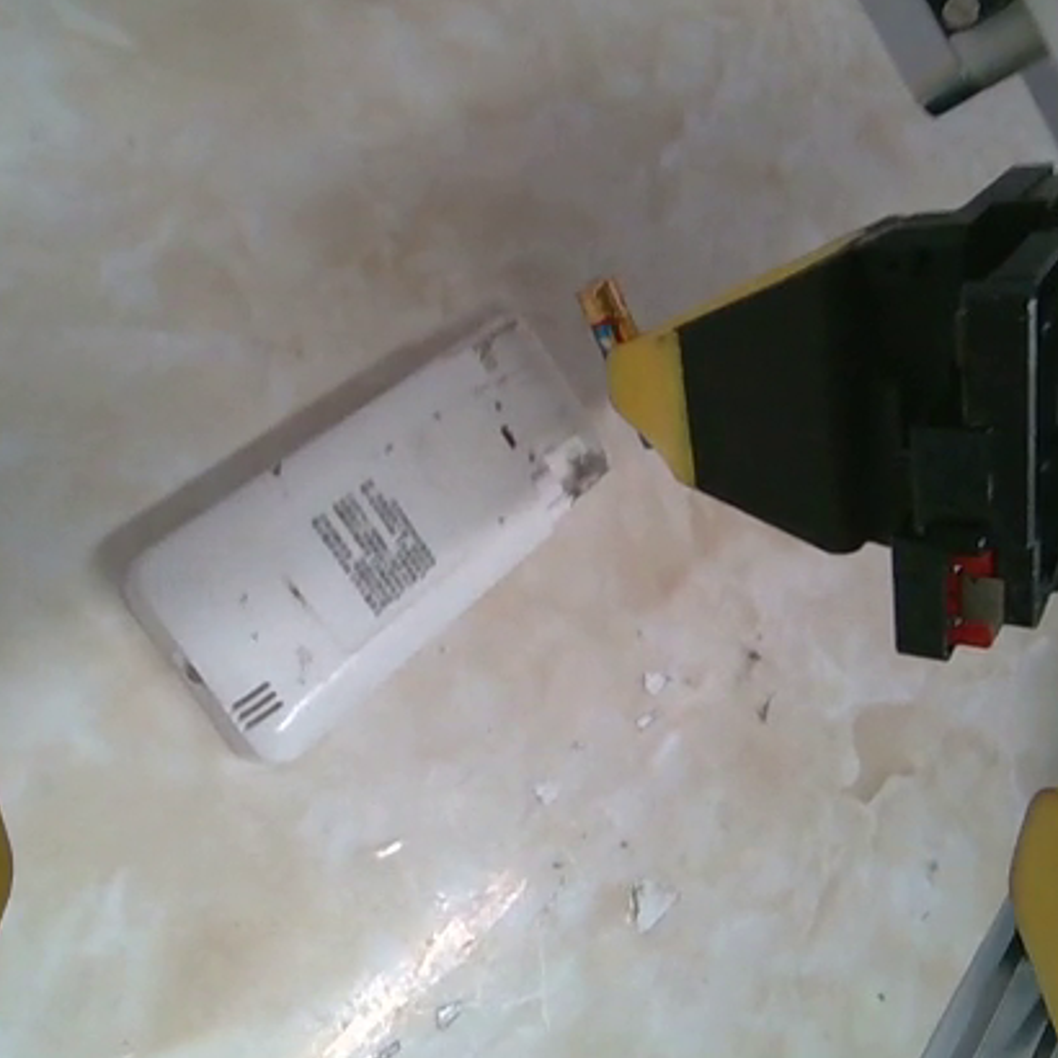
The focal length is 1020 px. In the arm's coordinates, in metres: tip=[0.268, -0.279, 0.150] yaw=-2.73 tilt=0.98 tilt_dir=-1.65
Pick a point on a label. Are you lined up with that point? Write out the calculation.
Label: at (367, 530)
Going straight down, the gripper lands at: (113, 841)
Gap right in the picture ≈ 0.042 m
Gap up in the picture ≈ 0.066 m
Picture right, in the arm's axes = (cos(yaw), sin(yaw)) = (cos(-2.73), sin(-2.73)) = (-0.916, -0.400)
Picture up, in the arm's axes = (-sin(yaw), cos(yaw)) = (0.400, -0.916)
Move = gap right · picture right + gap up · picture up = 0.042 · (-0.916, -0.400) + 0.066 · (0.400, -0.916) = (-0.012, -0.077) m
New position = tip + move = (0.268, -0.279) + (-0.012, -0.077) = (0.256, -0.356) m
Length of the move = √((-0.012)² + (-0.077)²) = 0.078 m
Lined up (within 0.02 m)? 0.078 ≥ 0.02, so no
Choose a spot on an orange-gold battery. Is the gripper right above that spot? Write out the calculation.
Orange-gold battery: at (602, 300)
Going straight down, the gripper lands at: (113, 841)
Gap right in the picture ≈ 0.086 m
Gap up in the picture ≈ 0.125 m
Picture right, in the arm's axes = (cos(yaw), sin(yaw)) = (cos(-2.73), sin(-2.73)) = (-0.916, -0.400)
Picture up, in the arm's axes = (-sin(yaw), cos(yaw)) = (0.400, -0.916)
Move = gap right · picture right + gap up · picture up = 0.086 · (-0.916, -0.400) + 0.125 · (0.400, -0.916) = (-0.029, -0.149) m
New position = tip + move = (0.268, -0.279) + (-0.029, -0.149) = (0.239, -0.428) m
Length of the move = √((-0.029)² + (-0.149)²) = 0.152 m
Lined up (within 0.02 m)? 0.152 ≥ 0.02, so no
